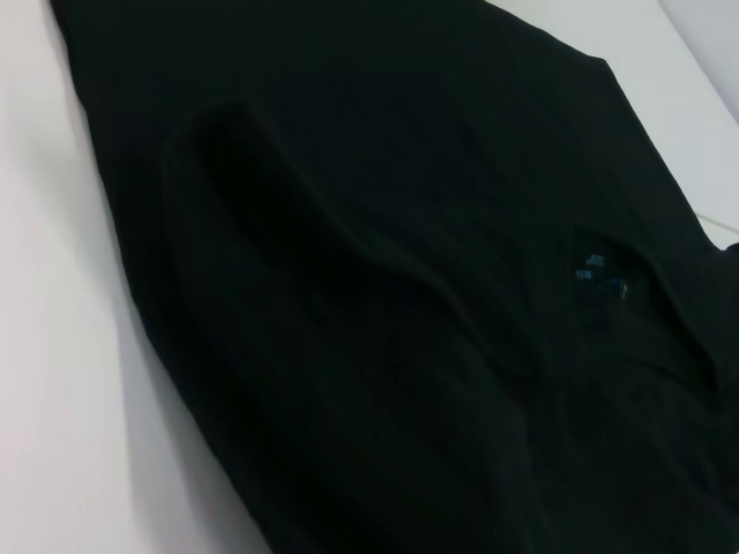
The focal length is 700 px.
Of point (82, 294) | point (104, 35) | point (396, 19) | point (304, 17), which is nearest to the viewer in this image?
point (82, 294)

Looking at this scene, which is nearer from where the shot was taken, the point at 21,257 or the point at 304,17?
the point at 21,257

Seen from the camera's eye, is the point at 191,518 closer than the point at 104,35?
Yes

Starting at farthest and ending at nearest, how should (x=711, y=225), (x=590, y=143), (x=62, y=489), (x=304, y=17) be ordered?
(x=711, y=225) > (x=590, y=143) > (x=304, y=17) > (x=62, y=489)

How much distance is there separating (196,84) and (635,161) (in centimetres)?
39.2

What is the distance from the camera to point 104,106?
0.787 ft

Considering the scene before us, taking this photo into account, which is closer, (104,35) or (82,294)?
(82,294)

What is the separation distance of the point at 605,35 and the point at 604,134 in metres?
0.232

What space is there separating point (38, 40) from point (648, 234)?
1.303 feet

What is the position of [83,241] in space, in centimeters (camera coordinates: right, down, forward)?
(-8.1, -1.1, 20.7)

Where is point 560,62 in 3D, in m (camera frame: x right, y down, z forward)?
(0.156, -0.171, 0.555)

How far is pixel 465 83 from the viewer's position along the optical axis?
1.436 ft

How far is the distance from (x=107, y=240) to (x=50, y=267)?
0.021 metres

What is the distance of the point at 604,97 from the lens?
0.579m

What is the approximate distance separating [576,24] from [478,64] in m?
0.258

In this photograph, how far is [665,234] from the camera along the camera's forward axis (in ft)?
1.668

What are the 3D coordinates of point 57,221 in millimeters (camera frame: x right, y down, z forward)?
(-88, -17, 205)

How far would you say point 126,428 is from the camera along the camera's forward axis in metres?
0.185

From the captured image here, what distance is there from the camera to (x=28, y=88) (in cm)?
22.5

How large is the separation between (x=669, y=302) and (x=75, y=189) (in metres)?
0.357

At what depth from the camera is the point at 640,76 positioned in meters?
0.710

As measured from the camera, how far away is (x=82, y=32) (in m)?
0.252

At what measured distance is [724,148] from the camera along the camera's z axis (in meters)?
0.771
